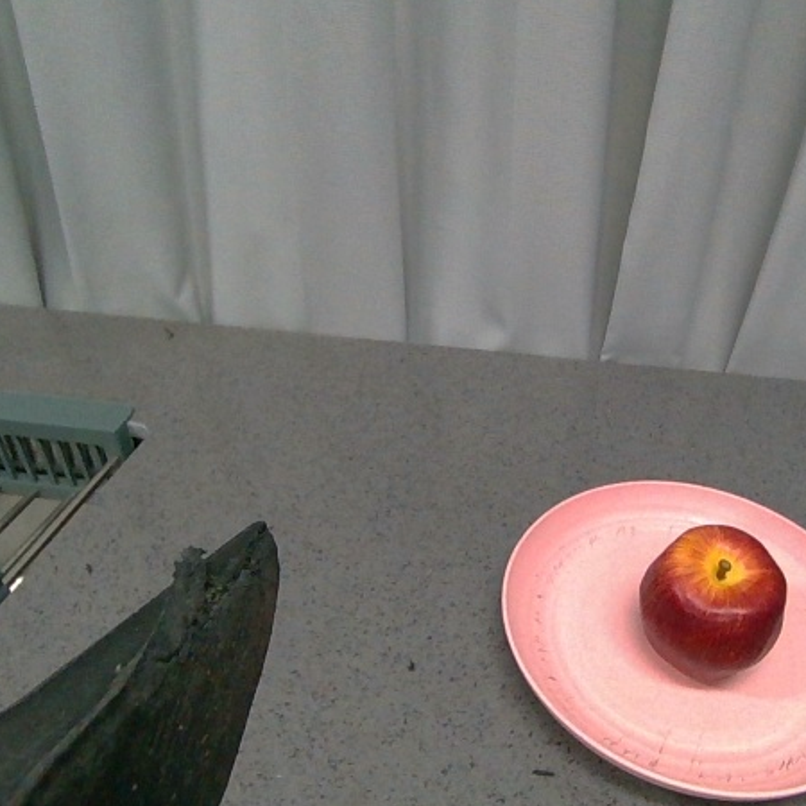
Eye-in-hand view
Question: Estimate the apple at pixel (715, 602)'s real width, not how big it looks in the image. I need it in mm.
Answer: Probably around 82 mm.

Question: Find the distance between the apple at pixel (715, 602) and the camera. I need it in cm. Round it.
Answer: Roughly 37 cm from the viewpoint.

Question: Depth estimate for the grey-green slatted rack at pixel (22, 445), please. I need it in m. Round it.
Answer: The depth is 0.62 m.

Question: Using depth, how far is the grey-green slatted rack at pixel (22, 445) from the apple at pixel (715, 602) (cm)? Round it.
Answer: My estimate is 59 cm.

